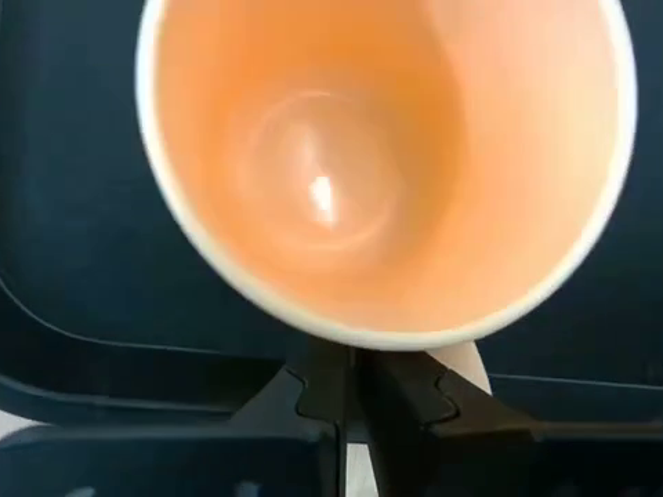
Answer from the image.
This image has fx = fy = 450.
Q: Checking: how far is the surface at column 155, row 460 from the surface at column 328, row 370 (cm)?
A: About 4.2 centimetres.
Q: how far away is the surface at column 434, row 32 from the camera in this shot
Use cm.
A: Approximately 10.4 centimetres.
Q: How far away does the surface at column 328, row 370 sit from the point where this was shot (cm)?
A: The surface at column 328, row 370 sits about 7.3 centimetres away.
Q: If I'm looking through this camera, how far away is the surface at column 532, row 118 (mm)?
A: Estimated at 91 millimetres.
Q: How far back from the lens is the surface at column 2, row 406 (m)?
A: It's 0.132 metres away.
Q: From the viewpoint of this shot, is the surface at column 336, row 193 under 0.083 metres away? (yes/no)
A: No
